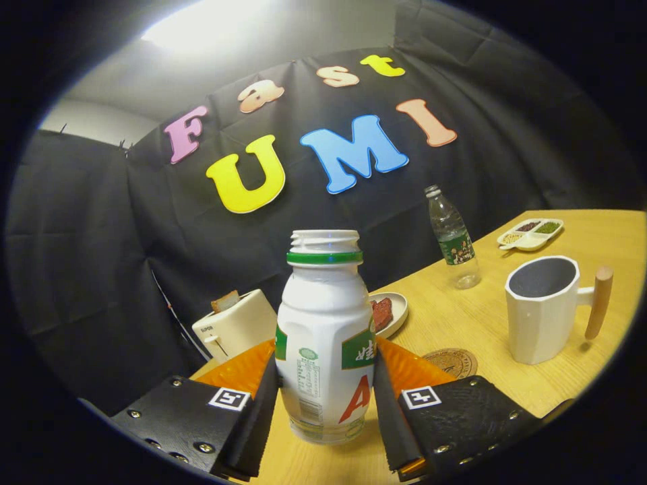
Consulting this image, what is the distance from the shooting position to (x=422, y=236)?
2.315 feet

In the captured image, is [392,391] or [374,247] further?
[374,247]

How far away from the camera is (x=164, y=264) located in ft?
2.46

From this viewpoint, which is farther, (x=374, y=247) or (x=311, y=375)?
(x=374, y=247)

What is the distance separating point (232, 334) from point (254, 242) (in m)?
0.45

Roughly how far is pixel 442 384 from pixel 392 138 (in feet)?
2.78

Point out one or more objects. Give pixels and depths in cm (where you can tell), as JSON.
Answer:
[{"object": "white toaster", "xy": [234, 325], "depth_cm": 34.9}, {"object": "round brown coaster", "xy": [452, 362], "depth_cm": 17.2}, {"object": "white faceted cup", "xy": [542, 309]}, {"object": "white plastic bottle", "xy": [326, 337], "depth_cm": 9.2}, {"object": "divided snack dish", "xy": [530, 234]}, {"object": "small plate", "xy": [387, 313], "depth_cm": 33.5}]

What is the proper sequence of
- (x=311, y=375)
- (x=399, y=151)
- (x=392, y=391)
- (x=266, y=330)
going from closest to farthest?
1. (x=392, y=391)
2. (x=311, y=375)
3. (x=266, y=330)
4. (x=399, y=151)

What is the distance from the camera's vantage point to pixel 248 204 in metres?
0.75

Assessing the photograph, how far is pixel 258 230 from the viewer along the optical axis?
74.5 centimetres

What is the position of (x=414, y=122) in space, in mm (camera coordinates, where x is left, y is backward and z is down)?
(-348, -693, -543)

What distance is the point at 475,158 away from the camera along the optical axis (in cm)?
66.5

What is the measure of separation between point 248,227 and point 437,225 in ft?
2.00

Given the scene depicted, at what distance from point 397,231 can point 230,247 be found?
23.05 inches

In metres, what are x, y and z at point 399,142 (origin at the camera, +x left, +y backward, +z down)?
(-0.278, -0.707, -0.428)

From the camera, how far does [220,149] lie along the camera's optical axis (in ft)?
2.49

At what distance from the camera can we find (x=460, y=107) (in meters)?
0.64

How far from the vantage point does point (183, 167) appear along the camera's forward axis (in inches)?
29.99
